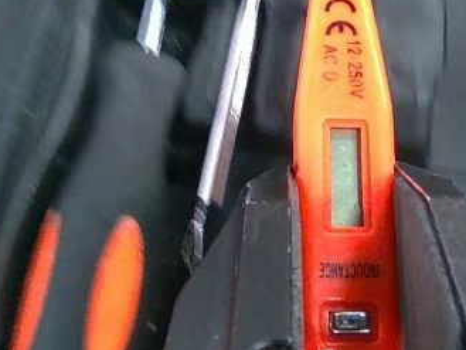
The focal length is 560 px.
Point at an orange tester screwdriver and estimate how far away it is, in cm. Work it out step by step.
Pixel: (334, 97)
Edge pixels: (297, 177), (393, 174)
Span in the image = sqrt((393 - 297)**2 + (177 - 174)**2) = 96 px
True span ~ 1.6 cm
Depth = focal length * true span / span in the image = 560 * 1.6 / 96 = 9.3 cm
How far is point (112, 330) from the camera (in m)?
0.102
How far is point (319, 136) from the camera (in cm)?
9.2
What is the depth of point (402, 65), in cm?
12.3
